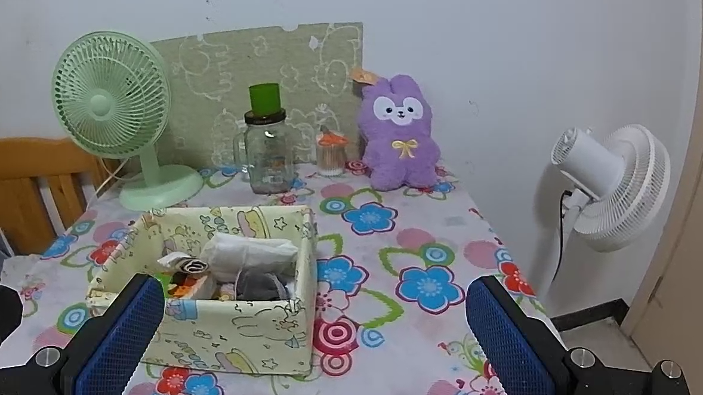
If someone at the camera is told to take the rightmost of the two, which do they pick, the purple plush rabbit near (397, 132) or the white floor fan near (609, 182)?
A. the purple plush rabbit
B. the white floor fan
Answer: B
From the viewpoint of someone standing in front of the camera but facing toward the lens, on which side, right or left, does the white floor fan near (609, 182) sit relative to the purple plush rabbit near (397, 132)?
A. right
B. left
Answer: B
